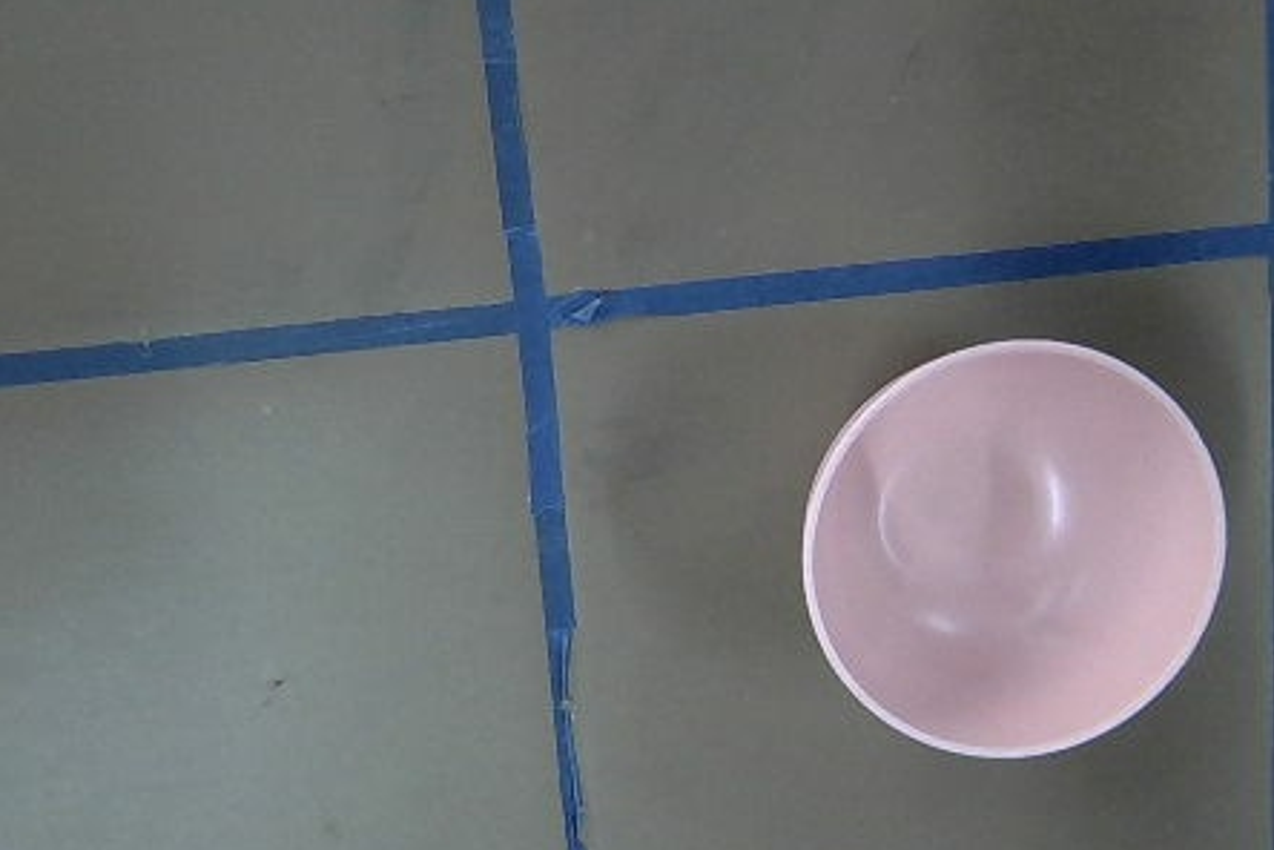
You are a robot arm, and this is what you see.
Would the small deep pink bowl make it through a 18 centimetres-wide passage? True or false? true
